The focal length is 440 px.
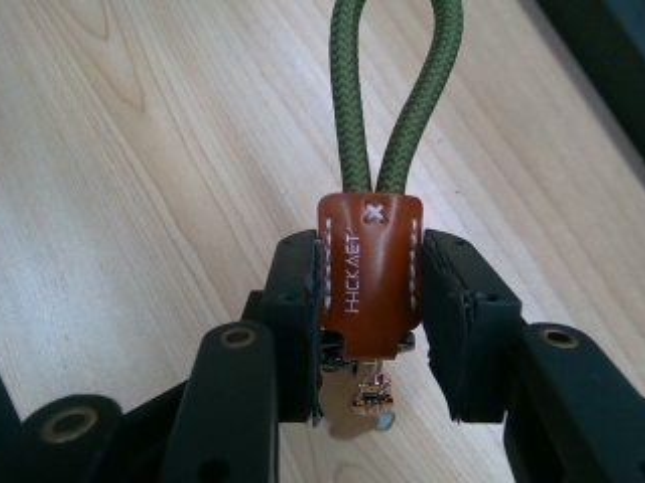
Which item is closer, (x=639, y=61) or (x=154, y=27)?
(x=639, y=61)

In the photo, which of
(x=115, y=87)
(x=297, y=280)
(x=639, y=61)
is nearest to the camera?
(x=297, y=280)

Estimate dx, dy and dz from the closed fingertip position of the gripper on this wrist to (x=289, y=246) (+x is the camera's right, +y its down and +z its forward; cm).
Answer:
(-1.9, -0.5, -1.6)

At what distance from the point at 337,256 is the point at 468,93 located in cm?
13.8

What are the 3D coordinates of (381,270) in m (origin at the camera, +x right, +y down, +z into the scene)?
(0.013, 0.006, 0.092)

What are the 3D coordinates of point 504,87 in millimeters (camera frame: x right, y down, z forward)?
(82, -70, 195)

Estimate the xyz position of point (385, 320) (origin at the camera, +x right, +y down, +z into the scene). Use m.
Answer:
(0.014, 0.017, 0.093)

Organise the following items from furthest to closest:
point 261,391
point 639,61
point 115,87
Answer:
1. point 115,87
2. point 639,61
3. point 261,391

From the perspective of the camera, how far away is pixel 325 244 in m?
0.096

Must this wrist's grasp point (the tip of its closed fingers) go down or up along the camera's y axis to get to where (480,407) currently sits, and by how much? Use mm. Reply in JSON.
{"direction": "down", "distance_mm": 23}

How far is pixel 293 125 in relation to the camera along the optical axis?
19.3cm

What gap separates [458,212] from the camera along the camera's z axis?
185 millimetres

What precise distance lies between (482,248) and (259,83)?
122mm

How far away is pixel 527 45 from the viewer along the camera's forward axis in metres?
0.198

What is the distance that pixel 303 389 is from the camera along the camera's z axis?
3.03 inches

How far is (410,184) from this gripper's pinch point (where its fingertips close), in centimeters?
8.6

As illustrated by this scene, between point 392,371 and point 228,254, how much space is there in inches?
3.22

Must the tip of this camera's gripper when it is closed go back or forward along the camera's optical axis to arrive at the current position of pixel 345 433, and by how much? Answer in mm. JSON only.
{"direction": "forward", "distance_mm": 59}

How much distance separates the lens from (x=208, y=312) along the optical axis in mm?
179

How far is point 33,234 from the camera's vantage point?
185mm

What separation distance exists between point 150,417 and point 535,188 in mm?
176

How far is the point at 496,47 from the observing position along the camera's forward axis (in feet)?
0.651

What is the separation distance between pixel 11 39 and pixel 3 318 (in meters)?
0.125

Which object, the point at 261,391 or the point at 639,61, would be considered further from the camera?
the point at 639,61

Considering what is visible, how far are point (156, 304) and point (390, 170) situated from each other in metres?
0.125

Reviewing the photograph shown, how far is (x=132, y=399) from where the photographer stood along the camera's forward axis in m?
0.174
